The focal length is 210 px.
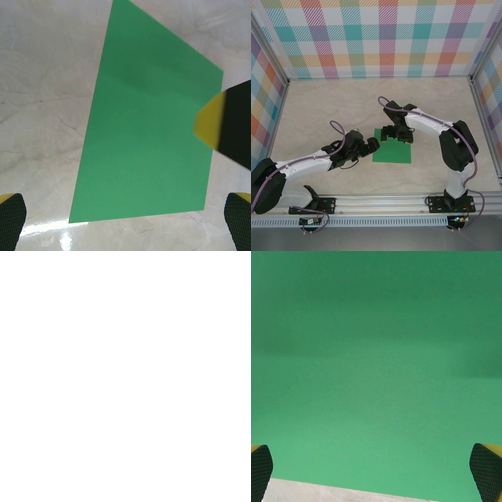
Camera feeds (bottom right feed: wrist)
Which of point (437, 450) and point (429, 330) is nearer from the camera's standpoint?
point (429, 330)

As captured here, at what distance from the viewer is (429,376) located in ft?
0.412

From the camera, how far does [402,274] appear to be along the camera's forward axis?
0.104m

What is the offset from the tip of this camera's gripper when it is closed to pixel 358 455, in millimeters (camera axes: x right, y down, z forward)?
(-12, 25, 65)

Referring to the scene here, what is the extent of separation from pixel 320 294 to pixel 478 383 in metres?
0.104

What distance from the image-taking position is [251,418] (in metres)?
0.155

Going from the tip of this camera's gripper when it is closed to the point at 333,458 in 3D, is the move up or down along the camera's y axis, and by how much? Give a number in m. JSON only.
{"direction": "down", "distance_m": 0.030}

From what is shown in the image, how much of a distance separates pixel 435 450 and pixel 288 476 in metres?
0.129

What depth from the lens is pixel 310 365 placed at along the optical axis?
0.131 metres

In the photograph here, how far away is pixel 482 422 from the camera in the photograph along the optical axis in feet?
0.442

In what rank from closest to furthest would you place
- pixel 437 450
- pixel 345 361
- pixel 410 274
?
pixel 410 274, pixel 345 361, pixel 437 450

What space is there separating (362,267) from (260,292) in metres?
0.061

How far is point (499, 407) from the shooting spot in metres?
0.129

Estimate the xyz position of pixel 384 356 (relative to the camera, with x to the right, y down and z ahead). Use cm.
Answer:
(0.4, -1.2, 12.3)

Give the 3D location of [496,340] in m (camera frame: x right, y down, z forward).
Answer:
(0.065, -0.019, 0.113)

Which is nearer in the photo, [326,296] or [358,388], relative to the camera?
[326,296]

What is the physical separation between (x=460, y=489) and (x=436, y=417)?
0.233 feet

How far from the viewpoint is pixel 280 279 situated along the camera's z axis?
111 mm

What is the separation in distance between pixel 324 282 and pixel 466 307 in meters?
0.076

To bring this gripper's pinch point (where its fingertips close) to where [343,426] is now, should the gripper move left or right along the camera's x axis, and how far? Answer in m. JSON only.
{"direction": "left", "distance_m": 0.021}

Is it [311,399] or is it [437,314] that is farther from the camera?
[311,399]

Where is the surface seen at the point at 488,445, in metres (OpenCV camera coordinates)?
(0.046, 0.028, 0.086)

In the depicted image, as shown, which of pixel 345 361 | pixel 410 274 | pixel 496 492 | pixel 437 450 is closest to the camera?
pixel 496 492

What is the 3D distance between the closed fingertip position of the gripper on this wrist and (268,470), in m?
0.046

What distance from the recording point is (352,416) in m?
0.144

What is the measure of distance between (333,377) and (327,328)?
0.031m

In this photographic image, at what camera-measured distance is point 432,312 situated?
0.362 feet
